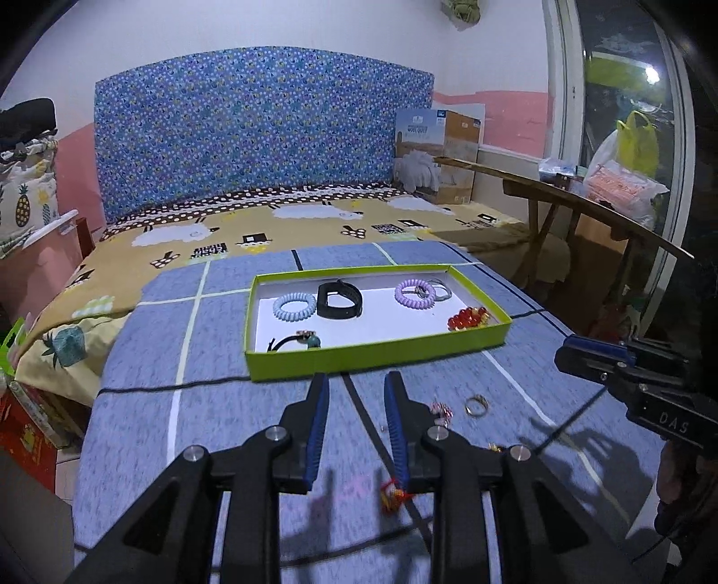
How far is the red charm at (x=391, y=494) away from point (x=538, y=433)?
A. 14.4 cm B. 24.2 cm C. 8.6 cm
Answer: A. 14.4 cm
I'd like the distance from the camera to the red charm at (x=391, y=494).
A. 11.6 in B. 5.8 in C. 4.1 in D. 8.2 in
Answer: B. 5.8 in
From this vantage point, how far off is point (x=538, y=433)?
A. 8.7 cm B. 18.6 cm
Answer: B. 18.6 cm
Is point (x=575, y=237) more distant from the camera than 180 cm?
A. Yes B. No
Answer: B. No
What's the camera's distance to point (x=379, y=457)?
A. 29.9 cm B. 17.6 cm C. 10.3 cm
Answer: B. 17.6 cm
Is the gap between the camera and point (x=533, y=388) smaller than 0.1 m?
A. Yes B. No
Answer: B. No
